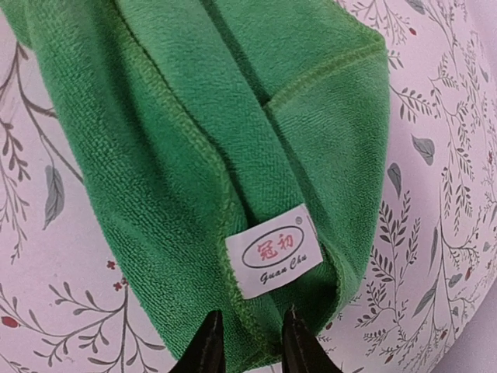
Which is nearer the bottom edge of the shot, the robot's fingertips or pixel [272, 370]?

Pixel [272, 370]

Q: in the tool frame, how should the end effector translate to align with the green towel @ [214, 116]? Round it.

0.01m to the left and 0.07m up

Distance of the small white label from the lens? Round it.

0.09m

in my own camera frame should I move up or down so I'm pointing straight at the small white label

Up

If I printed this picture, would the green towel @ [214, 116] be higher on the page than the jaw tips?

Yes

